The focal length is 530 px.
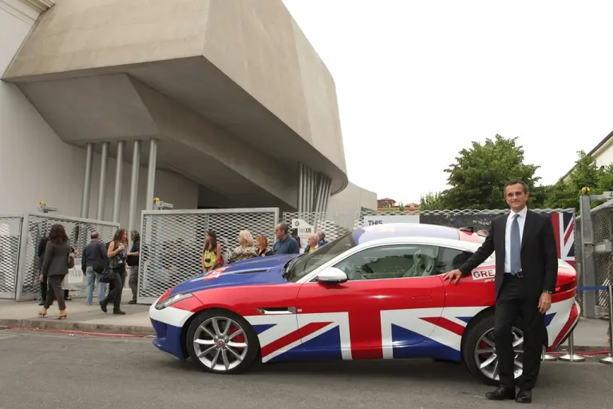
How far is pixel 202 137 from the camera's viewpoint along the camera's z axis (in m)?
21.0

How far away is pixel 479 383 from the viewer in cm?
515

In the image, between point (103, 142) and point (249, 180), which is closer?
point (103, 142)

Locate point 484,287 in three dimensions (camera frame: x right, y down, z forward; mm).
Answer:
(1684, 783, 5070)

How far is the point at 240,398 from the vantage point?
453cm

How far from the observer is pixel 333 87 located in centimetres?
3161

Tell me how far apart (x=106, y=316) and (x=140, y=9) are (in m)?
10.5

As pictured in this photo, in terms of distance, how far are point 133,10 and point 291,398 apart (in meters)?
14.9

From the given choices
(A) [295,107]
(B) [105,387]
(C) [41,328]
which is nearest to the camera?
(B) [105,387]

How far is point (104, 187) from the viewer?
813 inches

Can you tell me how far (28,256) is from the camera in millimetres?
12594

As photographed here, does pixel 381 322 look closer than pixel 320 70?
Yes

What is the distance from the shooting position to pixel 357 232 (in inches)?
238

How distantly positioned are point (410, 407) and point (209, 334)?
213 centimetres

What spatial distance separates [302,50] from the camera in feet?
83.8

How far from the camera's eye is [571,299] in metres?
5.19

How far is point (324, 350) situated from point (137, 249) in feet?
26.7

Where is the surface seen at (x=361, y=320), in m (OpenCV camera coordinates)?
(0.53, 1.12, 5.16)

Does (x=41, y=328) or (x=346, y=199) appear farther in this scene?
(x=346, y=199)

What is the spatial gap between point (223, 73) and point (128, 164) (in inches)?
346

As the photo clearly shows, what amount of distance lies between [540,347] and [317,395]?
1.93 m

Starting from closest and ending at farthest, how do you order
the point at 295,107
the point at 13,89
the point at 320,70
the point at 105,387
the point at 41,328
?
the point at 105,387
the point at 41,328
the point at 13,89
the point at 295,107
the point at 320,70

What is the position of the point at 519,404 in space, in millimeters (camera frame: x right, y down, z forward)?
(1755, 1649, 4410)
